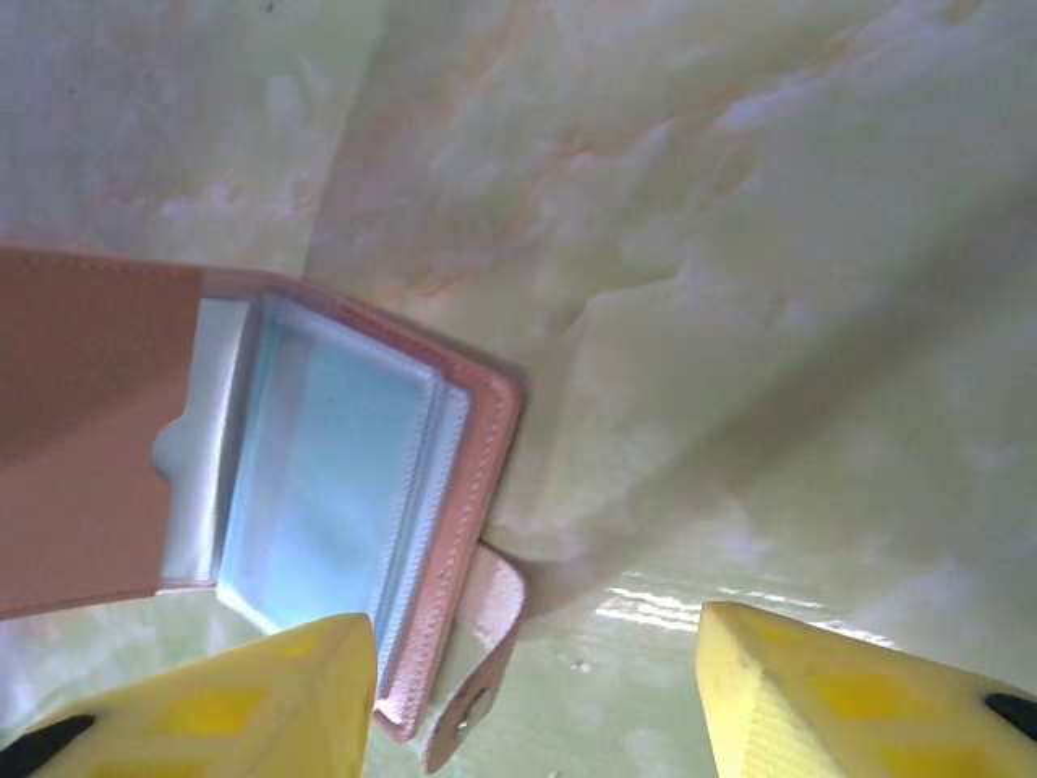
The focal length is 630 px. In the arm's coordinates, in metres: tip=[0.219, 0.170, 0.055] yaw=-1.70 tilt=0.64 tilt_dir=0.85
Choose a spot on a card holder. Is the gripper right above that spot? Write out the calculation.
Card holder: at (329, 453)
Going straight down, the gripper lands at: (647, 547)
Error right in the image ≈ -0.085 m
Error up in the image ≈ 0.014 m
Image right, in the arm's axes = (cos(yaw), sin(yaw)) = (cos(-1.70), sin(-1.70)) = (-0.129, -0.992)
Image up, in the arm's axes = (-sin(yaw), cos(yaw)) = (0.992, -0.129)
Move = error right × image right + error up × image up = -0.085 × (-0.129, -0.992) + 0.014 × (0.992, -0.129) = (0.025, 0.083) m
Goal = tip + move = (0.219, 0.170) + (0.025, 0.083) = (0.244, 0.253) m
Length of the move = √(0.025² + 0.083²) = 0.087 m
Lined up (within 0.02 m)? 0.087 ≥ 0.02, so no
